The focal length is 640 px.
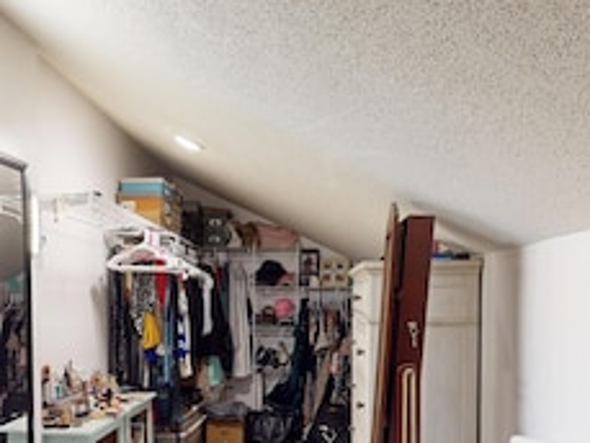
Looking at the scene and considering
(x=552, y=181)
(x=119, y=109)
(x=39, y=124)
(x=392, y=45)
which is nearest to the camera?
(x=392, y=45)

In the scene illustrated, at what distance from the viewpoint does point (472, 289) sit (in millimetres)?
2917

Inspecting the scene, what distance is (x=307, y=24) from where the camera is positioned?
1331 mm

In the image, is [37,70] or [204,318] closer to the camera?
[37,70]

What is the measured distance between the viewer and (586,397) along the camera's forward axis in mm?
1849

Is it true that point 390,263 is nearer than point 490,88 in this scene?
No

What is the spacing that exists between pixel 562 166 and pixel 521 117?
244mm

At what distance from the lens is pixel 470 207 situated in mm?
2411

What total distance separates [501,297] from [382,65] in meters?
1.69

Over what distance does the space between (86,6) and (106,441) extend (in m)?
2.45

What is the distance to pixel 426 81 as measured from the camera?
135 cm

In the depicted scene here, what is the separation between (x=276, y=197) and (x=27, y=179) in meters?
1.81

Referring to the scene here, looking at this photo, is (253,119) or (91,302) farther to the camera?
(91,302)

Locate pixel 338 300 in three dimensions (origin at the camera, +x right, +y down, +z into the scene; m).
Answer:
(0.38, 0.76, 5.98)

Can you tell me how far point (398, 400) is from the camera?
2414mm

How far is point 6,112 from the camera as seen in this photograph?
2.83 m

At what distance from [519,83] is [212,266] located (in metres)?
4.75

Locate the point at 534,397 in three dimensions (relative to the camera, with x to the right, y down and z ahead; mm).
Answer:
(838, 640, 2312)

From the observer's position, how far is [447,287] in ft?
9.51

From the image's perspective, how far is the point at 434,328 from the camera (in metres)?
2.86

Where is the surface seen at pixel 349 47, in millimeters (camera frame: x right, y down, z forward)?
(97, -334, 1354)

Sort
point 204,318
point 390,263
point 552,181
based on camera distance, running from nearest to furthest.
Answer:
point 552,181 < point 390,263 < point 204,318

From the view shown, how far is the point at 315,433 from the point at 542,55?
4.38 m
